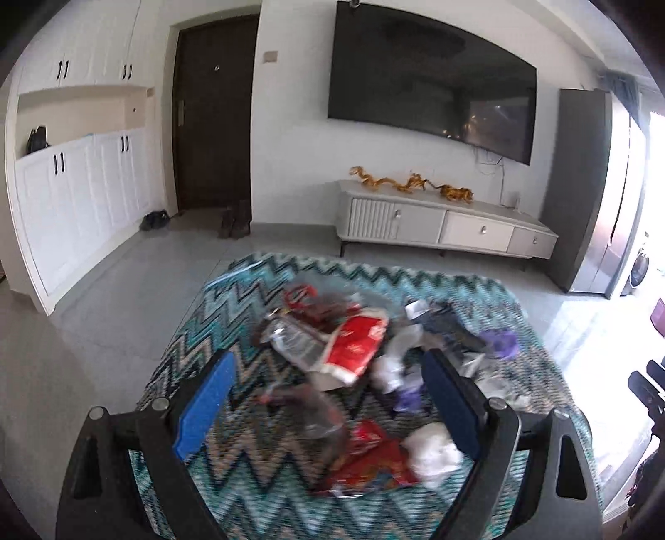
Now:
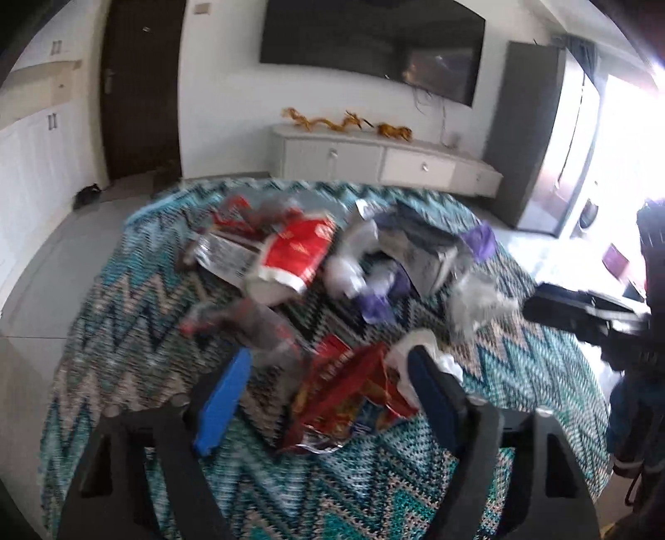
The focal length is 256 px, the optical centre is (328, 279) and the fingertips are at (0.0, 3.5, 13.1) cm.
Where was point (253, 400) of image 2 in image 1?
[305, 456]
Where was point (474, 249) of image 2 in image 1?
[500, 351]
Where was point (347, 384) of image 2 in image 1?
[371, 458]
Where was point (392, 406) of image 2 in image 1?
[400, 476]
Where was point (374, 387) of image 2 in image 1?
[389, 463]
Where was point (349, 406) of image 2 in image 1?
[370, 471]
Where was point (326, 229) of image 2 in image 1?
[378, 330]
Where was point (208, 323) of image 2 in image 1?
[279, 398]
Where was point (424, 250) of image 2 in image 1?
[455, 355]
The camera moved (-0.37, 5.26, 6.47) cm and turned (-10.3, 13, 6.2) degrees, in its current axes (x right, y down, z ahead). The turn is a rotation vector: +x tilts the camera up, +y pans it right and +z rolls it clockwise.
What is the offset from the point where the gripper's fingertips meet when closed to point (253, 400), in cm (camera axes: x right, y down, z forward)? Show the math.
Match in image 1: (305, 456)
Lens distortion: too large to triangulate
Estimated depth: about 15.3 cm
Right of the camera: about -5.1 cm
Down from the camera: about 8.1 cm
From the fingertips = (right, down, depth) - fingertips = (-5.1, 8.1, 15.3) - (0.0, 3.5, 13.1) = (-5.1, 4.6, 2.2) cm
Would closing now pinch that exact spot? no
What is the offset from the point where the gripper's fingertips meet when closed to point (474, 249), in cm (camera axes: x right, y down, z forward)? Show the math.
Match in image 1: (500, 351)
Lens distortion: too large to triangulate
Estimated depth: about 25.4 cm
Right of the camera: about 16.4 cm
Down from the camera: about -3.4 cm
From the fingertips = (right, down, depth) - fingertips = (16.4, -3.4, 25.4) - (0.0, 3.5, 13.1) = (16.4, -6.9, 12.3) cm
Would closing now pinch that exact spot? no
